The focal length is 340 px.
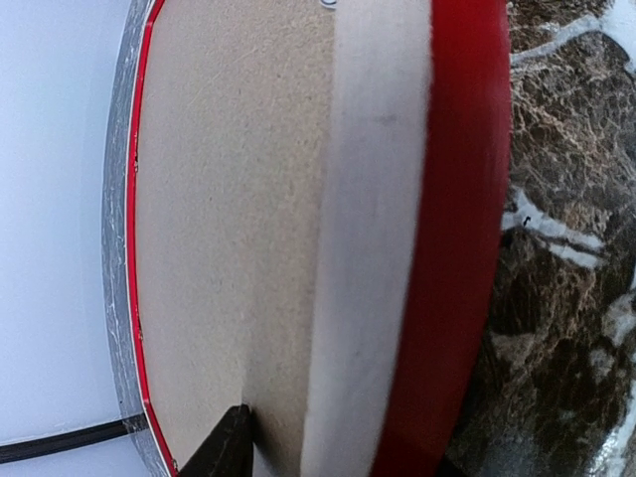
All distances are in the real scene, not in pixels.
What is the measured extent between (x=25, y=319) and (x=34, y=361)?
96 mm

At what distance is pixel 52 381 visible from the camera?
51.7 cm

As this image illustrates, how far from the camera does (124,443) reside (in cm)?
61.6

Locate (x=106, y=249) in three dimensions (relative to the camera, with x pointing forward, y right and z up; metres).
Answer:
(0.465, -0.313, -0.016)

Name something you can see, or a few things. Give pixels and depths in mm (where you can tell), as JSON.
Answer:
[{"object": "board", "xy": [229, 199], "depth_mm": 118}, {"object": "rail", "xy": [378, 248]}]

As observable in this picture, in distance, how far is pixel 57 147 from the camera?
0.43 meters

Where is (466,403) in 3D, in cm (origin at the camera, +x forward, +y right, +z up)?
(9.9, 5.4, -5.6)

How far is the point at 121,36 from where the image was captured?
0.44 metres

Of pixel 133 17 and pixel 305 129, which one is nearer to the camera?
pixel 305 129

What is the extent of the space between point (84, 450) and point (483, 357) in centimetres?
85.4

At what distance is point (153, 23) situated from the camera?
0.26 m

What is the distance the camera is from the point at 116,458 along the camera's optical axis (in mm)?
568

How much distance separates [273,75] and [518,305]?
101mm

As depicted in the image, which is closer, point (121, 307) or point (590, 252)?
point (590, 252)

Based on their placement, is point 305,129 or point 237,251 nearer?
point 305,129

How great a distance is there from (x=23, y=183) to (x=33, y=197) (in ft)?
0.10

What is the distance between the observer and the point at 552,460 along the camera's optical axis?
2.93 inches

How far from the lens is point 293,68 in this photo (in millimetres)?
88
